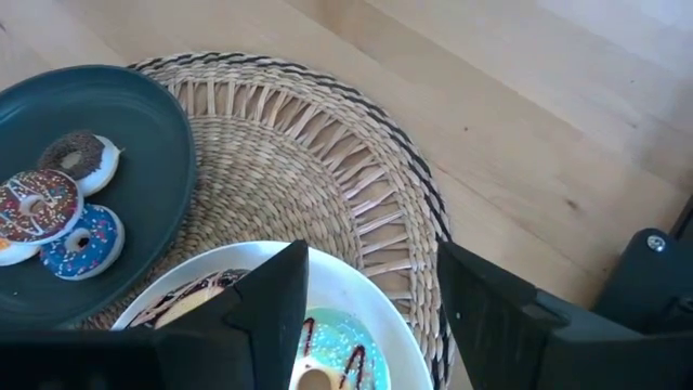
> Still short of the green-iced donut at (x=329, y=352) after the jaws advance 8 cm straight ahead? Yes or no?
no
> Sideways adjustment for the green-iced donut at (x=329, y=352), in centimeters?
Something like 1.9 cm left.
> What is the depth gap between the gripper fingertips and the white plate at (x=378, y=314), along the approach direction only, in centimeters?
About 6.9 cm.
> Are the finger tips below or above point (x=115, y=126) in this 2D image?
In the 2D image, the finger tips are below point (x=115, y=126).
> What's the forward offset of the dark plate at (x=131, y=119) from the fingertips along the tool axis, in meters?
That'd be 0.176 m.
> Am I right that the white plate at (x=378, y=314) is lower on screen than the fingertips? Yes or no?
Yes.
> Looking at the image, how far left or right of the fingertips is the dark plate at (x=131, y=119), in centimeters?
Estimate: 17.7 cm left.
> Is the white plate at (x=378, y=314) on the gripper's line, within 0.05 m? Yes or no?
no
